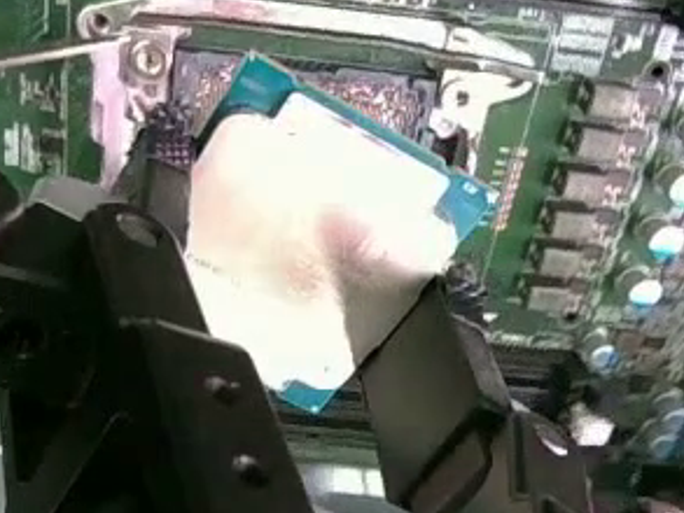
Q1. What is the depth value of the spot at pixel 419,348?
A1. 148 mm

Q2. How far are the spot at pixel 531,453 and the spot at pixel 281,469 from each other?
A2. 48 mm

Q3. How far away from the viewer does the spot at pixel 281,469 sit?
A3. 79 mm

